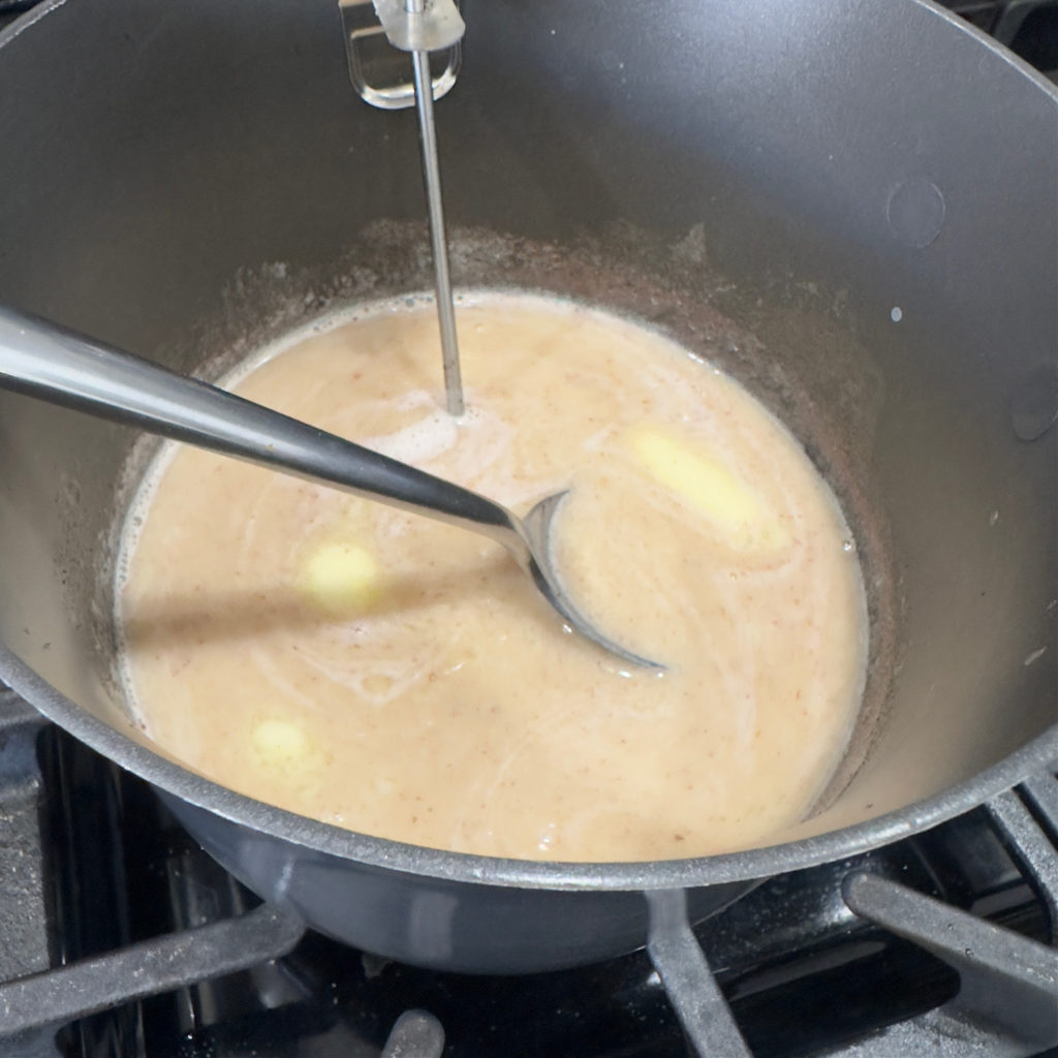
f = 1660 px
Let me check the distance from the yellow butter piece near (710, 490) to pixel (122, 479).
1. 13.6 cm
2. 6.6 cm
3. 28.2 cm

1

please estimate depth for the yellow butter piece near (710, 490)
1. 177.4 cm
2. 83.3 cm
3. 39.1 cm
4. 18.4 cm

3

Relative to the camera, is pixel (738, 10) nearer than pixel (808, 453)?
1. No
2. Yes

2

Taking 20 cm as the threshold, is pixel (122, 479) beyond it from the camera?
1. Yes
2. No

1

